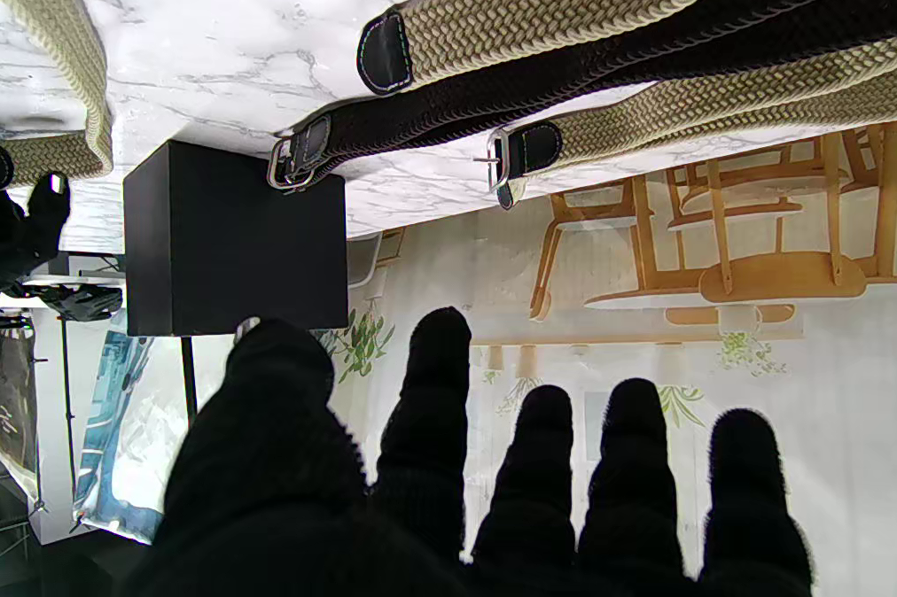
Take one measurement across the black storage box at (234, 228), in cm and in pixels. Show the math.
Real span ~ 13.5 cm
Opposite edges: (232, 153), (237, 323)
Apparent span = sqrt((237 - 232)**2 + (323 - 153)**2) = 170 px
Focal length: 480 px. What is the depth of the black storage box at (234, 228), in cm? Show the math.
Depth = focal length * real span / apparent span = 480 * 13.5 / 170 = 38.1 cm
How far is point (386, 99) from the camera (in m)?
0.29
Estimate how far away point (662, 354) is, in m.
0.63
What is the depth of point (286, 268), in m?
0.42
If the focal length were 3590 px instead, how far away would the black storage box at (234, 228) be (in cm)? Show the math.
Depth = focal length * real span / apparent span = 3590 * 13.5 / 170 = 285.1 cm
